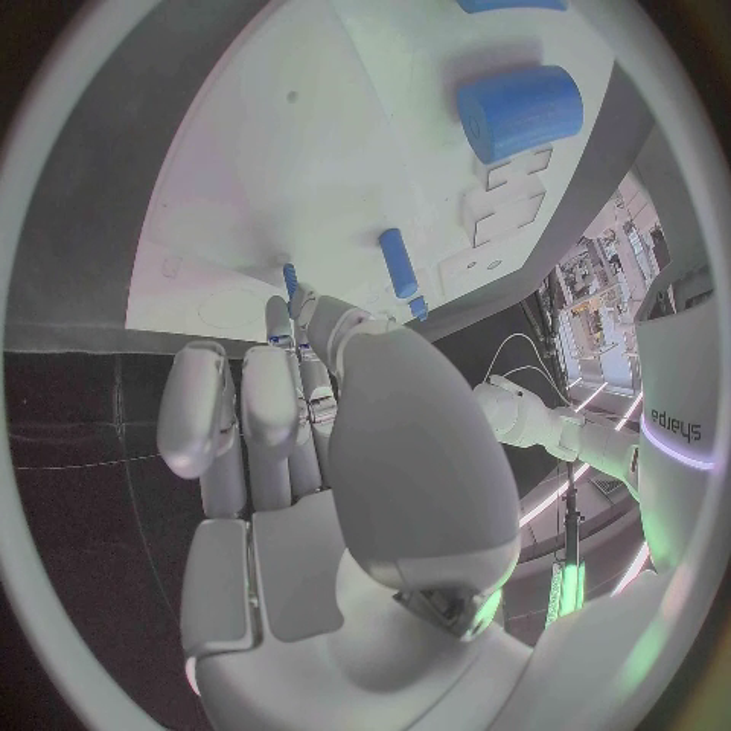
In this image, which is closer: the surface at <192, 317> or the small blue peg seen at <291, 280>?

The small blue peg seen at <291, 280> is closer to the camera.

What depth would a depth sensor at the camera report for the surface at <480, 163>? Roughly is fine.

The surface at <480, 163> sits about 10 centimetres away.

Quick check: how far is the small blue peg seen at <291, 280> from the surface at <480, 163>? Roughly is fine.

Roughly 14 centimetres in a straight line.

